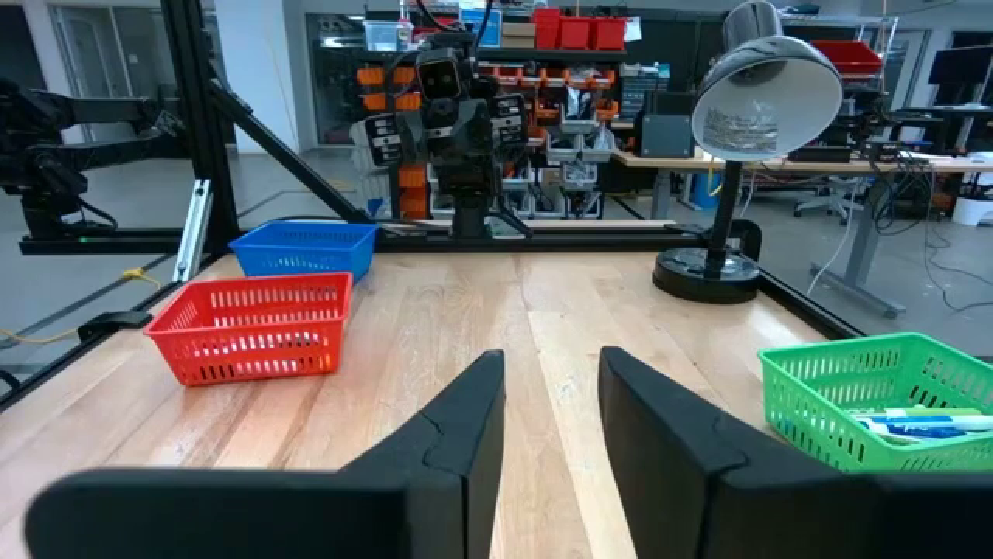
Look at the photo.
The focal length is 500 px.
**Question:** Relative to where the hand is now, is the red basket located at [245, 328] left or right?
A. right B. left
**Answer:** B

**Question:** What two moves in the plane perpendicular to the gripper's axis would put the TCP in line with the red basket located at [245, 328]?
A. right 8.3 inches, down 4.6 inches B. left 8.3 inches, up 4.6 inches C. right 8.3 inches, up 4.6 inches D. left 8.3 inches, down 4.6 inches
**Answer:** D

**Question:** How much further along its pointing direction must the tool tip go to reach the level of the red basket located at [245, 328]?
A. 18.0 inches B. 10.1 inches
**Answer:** B

